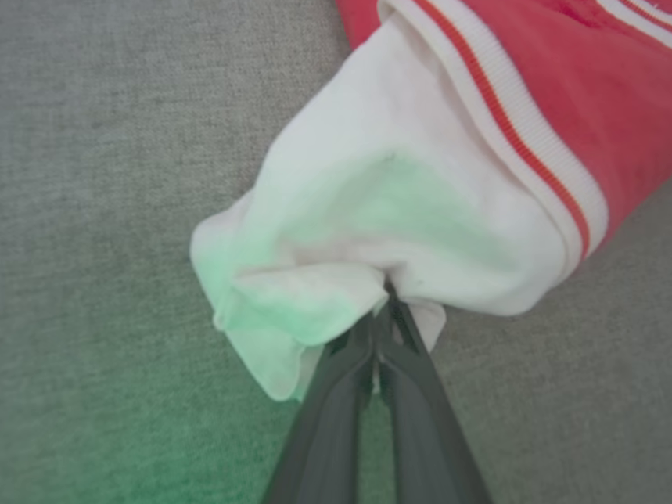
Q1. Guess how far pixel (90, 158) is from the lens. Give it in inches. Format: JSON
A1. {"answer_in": 4.8}

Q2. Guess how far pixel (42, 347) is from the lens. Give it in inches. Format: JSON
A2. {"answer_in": 4.3}

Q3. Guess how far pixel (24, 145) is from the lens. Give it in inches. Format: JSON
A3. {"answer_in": 4.8}

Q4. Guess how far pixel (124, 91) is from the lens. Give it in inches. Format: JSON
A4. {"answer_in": 5.1}

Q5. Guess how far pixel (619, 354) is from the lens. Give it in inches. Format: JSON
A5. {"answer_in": 4.5}

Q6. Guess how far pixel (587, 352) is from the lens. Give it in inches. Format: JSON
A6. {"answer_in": 4.5}

